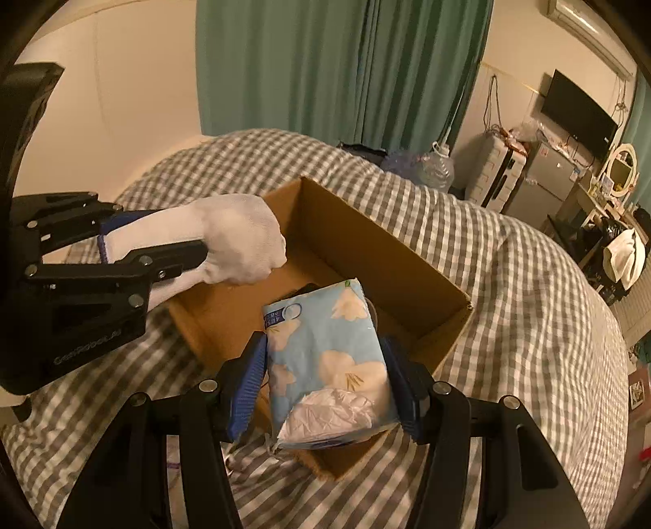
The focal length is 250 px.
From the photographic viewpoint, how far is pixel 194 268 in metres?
0.141

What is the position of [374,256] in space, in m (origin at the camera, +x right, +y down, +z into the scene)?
(0.050, -0.017, 0.251)

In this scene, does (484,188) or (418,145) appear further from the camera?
(418,145)

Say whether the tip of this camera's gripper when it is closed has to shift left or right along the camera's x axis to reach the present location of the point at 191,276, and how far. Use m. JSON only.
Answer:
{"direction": "left", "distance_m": 0.086}

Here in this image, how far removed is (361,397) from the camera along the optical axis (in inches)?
3.35

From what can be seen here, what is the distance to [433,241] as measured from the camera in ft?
1.032

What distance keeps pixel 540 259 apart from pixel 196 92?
96.5 centimetres

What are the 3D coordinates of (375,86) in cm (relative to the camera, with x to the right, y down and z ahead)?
(41.4, -154.6, 162.6)

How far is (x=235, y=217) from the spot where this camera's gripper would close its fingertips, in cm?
9.2

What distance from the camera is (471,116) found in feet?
4.692

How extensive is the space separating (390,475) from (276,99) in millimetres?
1356

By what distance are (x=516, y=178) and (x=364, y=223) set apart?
1697mm

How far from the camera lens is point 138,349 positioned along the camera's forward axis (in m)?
0.193

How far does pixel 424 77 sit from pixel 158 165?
6.470ft

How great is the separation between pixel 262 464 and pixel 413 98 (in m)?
2.276

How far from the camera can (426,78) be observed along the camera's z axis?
1.387 meters

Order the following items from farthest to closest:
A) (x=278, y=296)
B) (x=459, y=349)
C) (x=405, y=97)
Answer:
(x=405, y=97) > (x=278, y=296) > (x=459, y=349)

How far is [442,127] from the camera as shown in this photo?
166.1 cm

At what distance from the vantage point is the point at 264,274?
6.63 inches

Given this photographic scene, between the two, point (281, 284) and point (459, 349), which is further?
point (281, 284)

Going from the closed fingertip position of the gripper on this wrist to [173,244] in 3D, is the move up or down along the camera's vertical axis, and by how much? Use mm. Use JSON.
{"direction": "up", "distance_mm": 52}

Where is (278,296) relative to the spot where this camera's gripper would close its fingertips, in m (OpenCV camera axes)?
(-0.057, -0.010, 0.164)

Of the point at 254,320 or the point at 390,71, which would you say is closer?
the point at 254,320

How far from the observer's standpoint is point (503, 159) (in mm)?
1203

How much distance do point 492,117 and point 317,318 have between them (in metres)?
2.150

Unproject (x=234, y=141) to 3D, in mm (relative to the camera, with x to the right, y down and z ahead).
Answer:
(-154, -223, 362)

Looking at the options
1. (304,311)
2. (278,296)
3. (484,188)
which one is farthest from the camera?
(484,188)
